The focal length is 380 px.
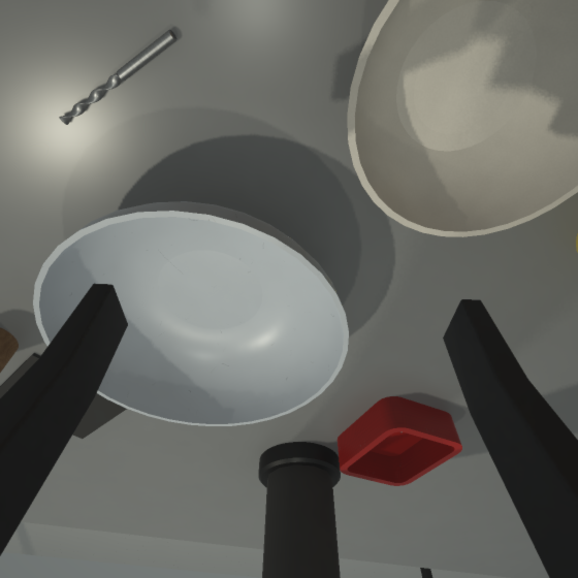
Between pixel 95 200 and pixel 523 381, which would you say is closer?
pixel 523 381

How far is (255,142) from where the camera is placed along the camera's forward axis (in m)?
0.197

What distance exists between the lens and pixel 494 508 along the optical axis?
507 mm

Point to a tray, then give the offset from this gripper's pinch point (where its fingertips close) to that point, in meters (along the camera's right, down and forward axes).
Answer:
[398,448], offset (0.117, 0.161, 0.286)

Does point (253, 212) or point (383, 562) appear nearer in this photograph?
point (253, 212)

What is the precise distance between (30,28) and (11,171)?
76mm

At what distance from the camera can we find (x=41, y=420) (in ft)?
0.261

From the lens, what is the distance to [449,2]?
0.501 feet

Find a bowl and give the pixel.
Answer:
[468, 113]

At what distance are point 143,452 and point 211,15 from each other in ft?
1.341

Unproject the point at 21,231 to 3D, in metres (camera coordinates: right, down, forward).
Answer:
(-0.166, -0.035, 0.233)

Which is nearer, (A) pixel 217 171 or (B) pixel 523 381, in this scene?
(B) pixel 523 381

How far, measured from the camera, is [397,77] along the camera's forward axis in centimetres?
17.2

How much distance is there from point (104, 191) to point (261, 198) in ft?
0.294

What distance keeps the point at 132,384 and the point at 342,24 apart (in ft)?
0.828

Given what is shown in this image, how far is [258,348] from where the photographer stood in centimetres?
28.5

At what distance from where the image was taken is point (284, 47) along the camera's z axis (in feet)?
0.557

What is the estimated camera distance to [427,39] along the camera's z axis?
0.537 ft

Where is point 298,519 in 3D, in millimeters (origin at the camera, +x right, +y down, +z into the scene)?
(9, 213, 347)
